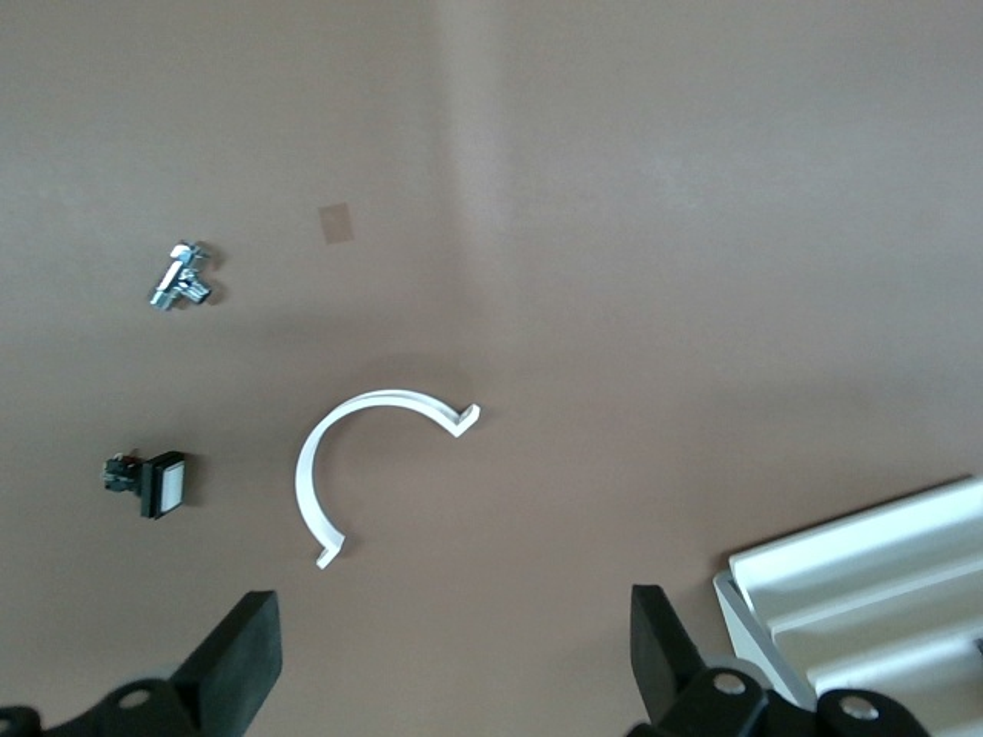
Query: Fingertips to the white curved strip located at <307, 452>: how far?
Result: 37.9 centimetres
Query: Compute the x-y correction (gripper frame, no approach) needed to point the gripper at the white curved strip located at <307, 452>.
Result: left: 15.2 centimetres / down: 3.4 centimetres
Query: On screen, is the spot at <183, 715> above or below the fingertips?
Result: below
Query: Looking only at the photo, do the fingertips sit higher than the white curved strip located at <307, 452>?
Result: no
